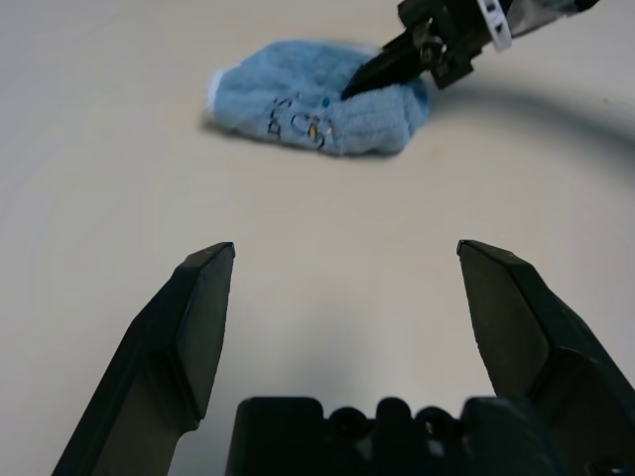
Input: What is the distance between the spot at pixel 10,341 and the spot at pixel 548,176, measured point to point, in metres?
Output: 0.41
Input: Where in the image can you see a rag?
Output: 317,104
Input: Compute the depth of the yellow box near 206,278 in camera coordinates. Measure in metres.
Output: yellow box not visible
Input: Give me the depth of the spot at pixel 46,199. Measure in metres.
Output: 0.27
